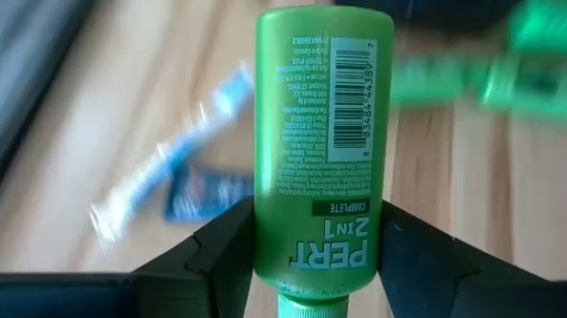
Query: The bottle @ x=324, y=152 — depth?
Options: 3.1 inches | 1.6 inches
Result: 3.1 inches
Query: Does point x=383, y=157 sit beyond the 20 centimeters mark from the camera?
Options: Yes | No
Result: No
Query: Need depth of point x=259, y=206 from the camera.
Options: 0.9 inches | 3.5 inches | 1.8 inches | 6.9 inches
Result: 3.5 inches
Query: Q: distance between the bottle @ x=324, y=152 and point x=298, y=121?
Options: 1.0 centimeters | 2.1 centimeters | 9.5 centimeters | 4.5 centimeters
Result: 1.0 centimeters
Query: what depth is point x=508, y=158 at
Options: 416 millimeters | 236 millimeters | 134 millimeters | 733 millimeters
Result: 236 millimeters
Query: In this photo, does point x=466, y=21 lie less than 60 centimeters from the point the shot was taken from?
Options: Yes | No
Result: Yes
